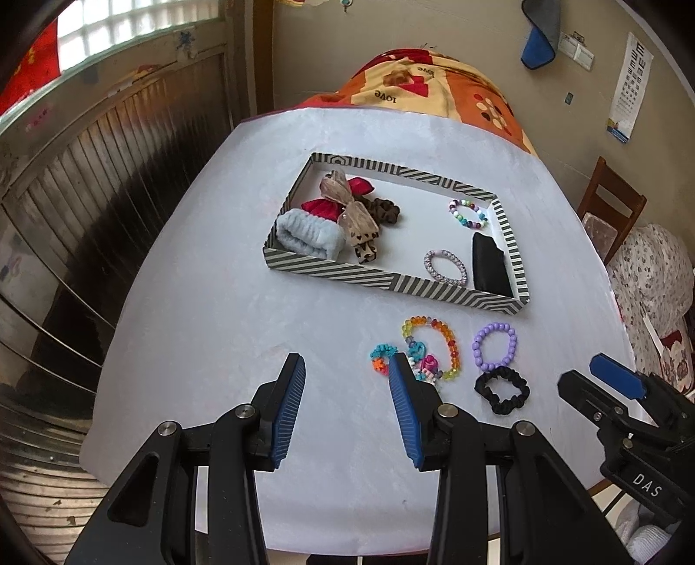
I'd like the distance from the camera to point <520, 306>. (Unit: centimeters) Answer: ~28.6 cm.
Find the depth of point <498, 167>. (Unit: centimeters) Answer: ~48.1 cm.
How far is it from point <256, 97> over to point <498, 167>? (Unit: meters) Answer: ~0.728 m.
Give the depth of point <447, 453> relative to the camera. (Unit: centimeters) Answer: ~6.2 cm.
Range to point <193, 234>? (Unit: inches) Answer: ~12.9 in.
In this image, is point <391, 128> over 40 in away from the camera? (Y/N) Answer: N.
